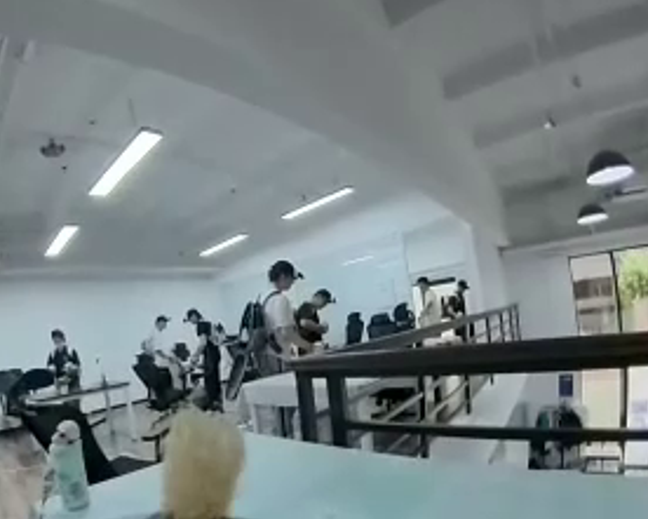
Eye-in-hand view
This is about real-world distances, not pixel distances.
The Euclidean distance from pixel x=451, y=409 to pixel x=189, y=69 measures 2.95 m.
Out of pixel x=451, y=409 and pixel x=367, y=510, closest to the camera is pixel x=367, y=510.
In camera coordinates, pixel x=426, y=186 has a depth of 3.32 m.
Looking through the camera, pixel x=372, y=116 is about 2.27 m away.
